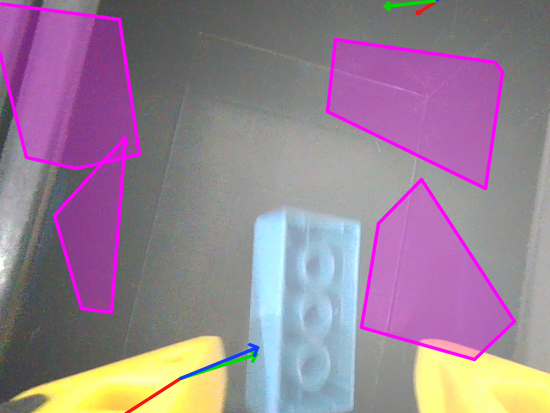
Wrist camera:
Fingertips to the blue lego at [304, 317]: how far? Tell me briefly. Around 32 mm, I'd say.
